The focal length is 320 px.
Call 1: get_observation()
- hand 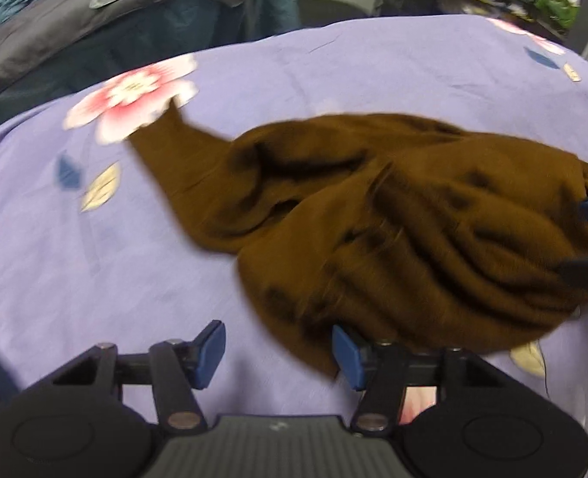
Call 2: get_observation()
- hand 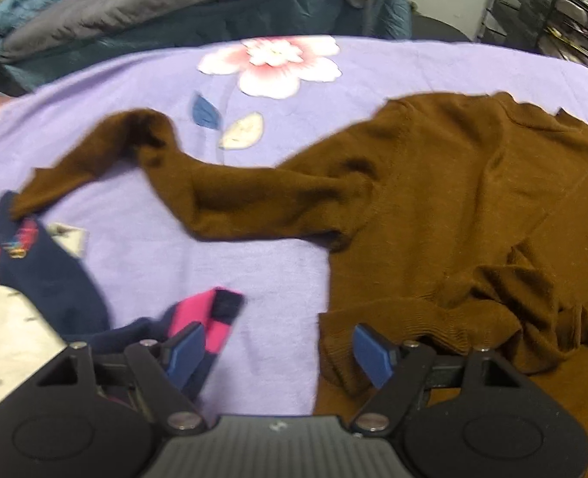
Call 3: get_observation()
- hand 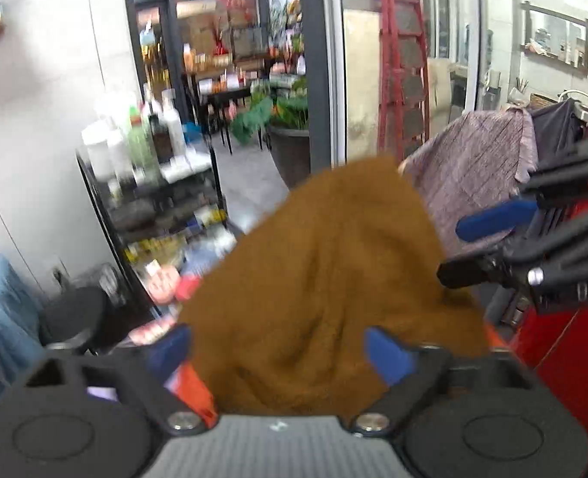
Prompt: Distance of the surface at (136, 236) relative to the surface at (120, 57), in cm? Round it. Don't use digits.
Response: seventy-nine centimetres

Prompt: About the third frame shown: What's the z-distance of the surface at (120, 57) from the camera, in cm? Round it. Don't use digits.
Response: one hundred one centimetres

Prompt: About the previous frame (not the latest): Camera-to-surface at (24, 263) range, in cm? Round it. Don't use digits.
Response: nineteen centimetres

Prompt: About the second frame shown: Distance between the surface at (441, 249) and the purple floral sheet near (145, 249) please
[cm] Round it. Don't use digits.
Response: twenty-two centimetres

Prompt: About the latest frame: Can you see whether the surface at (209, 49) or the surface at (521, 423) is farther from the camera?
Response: the surface at (209, 49)

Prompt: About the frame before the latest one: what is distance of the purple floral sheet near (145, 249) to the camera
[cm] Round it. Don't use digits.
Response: twenty-three centimetres

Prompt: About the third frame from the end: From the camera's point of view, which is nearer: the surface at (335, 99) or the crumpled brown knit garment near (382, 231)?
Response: the crumpled brown knit garment near (382, 231)

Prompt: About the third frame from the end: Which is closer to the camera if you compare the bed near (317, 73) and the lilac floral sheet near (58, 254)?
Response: the lilac floral sheet

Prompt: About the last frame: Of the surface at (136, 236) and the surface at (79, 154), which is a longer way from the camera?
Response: the surface at (79, 154)

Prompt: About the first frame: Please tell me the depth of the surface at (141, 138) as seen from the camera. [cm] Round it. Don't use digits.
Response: twenty-seven centimetres

